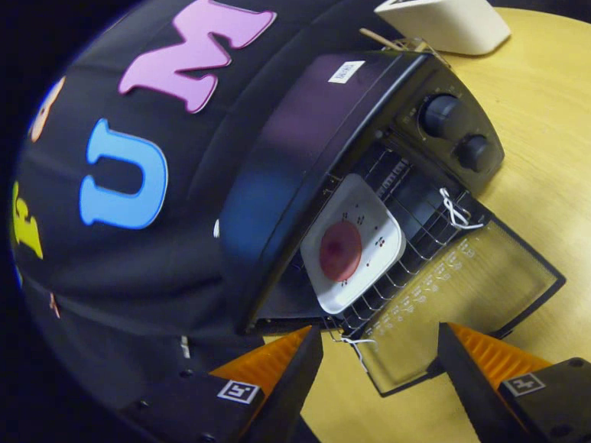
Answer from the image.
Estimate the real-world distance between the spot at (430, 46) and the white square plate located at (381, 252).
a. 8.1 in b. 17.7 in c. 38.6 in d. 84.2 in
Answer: b
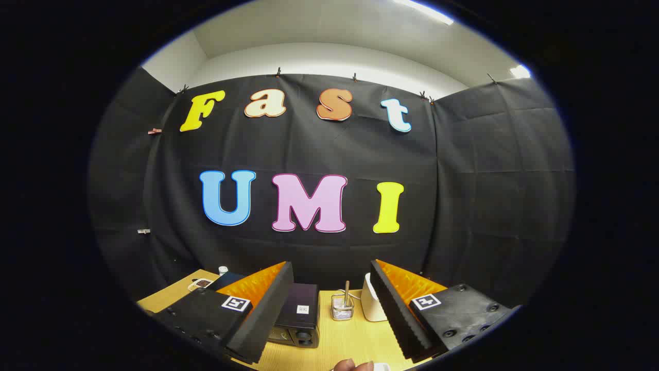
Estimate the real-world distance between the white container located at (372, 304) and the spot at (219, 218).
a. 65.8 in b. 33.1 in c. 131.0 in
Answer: b
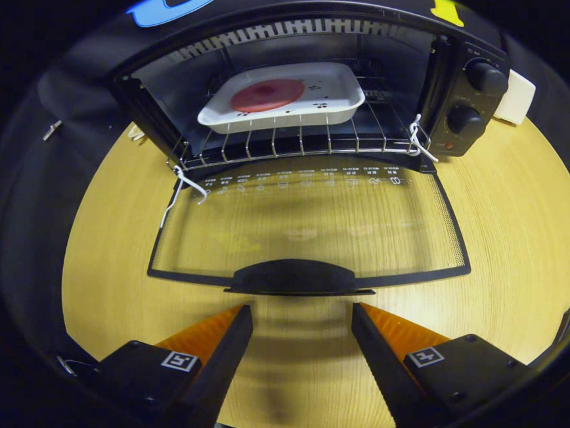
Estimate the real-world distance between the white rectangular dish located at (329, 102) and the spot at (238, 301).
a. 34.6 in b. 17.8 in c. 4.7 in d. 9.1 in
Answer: d
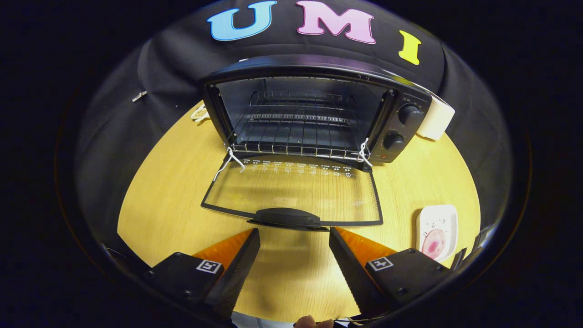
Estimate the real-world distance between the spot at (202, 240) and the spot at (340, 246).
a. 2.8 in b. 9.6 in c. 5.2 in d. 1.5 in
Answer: b
